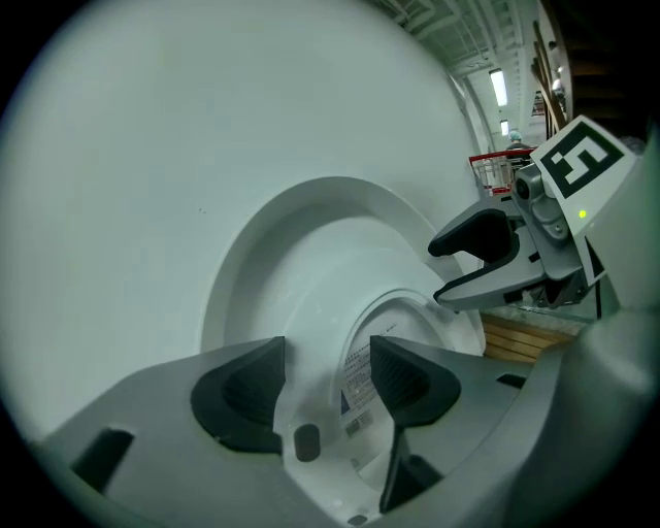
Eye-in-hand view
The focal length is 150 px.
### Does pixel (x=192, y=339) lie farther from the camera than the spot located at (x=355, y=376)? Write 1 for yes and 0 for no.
0

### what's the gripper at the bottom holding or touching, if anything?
its fingers are on either side of a smooth, white curved object.

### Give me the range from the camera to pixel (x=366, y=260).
18.6cm.

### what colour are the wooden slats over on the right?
light brown

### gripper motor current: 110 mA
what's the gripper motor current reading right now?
110 mA

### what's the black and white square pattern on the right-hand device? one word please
marker

